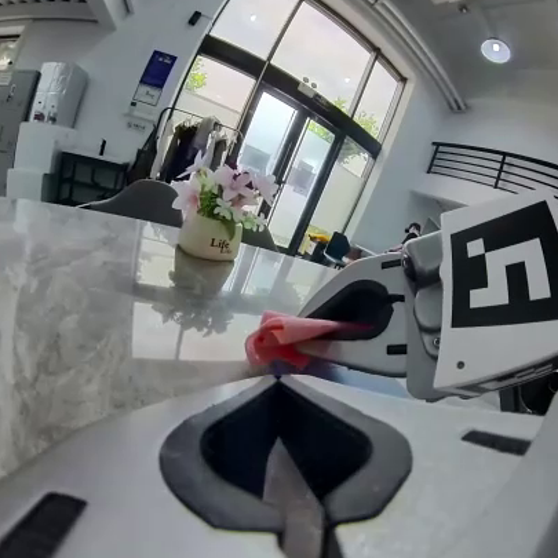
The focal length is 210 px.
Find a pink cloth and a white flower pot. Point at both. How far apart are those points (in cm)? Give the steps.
Pink cloth: pixel (279, 334), depth ≈ 14.2 cm
White flower pot: pixel (205, 239), depth ≈ 37.1 cm
Offset in the image plane ≈ 16.6 cm
Depth offset = 37.1 − 14.2 = 22.9 cm
Distance = √(offset in the image plane² + depth offset²) = √(16.6² + 22.9²) = 28.3 cm
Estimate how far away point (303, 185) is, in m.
3.360
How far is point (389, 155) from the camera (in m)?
3.254
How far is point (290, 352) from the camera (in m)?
0.173
